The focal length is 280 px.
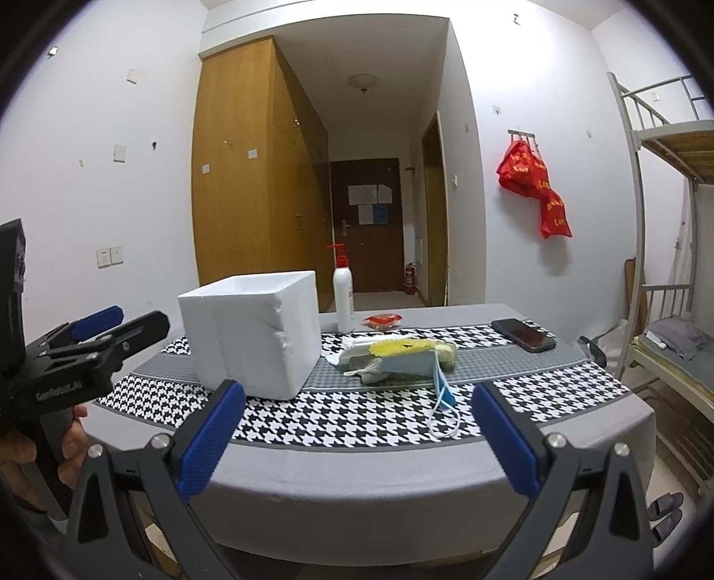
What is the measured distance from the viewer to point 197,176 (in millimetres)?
1487

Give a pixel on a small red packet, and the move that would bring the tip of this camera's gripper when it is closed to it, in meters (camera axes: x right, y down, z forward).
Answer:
[383,319], offset (0.058, 0.000, 0.501)

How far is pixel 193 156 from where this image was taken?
1.45 meters

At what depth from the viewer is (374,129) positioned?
357.1cm

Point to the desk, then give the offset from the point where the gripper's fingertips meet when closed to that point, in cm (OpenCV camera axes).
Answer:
(402, 482), offset (4.2, 13.6, 9.2)

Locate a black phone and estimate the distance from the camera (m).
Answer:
(525, 335), 0.493 m

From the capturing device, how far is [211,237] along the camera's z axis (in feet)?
5.25

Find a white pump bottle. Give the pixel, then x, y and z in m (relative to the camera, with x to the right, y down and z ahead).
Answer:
(342, 297), at (-0.032, -0.014, 0.598)

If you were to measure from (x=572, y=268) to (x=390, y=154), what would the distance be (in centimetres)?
317.8

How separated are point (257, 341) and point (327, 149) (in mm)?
4101

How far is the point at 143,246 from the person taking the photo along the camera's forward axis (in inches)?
43.99

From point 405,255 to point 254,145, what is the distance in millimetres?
2988

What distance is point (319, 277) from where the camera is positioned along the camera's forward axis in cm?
299.5

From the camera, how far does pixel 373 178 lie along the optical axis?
3.79 metres

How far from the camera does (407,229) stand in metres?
3.96

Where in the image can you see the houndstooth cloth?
[357, 420]

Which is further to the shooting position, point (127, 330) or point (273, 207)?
point (273, 207)

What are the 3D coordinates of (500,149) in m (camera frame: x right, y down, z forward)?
(0.833, -0.903, 1.254)

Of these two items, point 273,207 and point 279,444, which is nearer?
point 279,444

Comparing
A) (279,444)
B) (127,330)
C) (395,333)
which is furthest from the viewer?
(395,333)

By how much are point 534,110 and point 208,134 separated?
2.17 meters

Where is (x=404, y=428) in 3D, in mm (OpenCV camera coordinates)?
(56, 150, 303)
